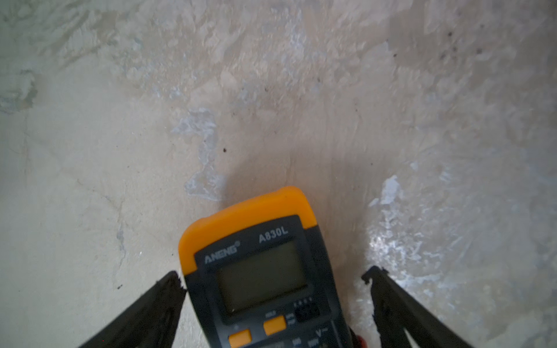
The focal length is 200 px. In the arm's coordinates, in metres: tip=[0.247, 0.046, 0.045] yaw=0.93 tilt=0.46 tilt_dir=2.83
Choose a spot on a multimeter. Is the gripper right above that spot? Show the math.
Multimeter: at (254, 259)
Where the gripper would land: (276, 284)
Gap right in the image ≈ -0.009 m
Gap up in the image ≈ 0.015 m
Image right, in the arm's axes = (cos(yaw), sin(yaw)) = (cos(0.93), sin(0.93)) = (0.598, 0.802)
Image up, in the arm's axes = (-sin(yaw), cos(yaw)) = (-0.802, 0.598)
Move = gap right × image right + gap up × image up = -0.009 × (0.598, 0.802) + 0.015 × (-0.802, 0.598) = (-0.017, 0.002) m
Goal = tip + move = (0.247, 0.046) + (-0.017, 0.002) = (0.230, 0.048) m
Distance to move = √((-0.017)² + 0.002²) = 0.017 m
Lined up (within 0.02 m)? 0.017 < 0.02, so yes
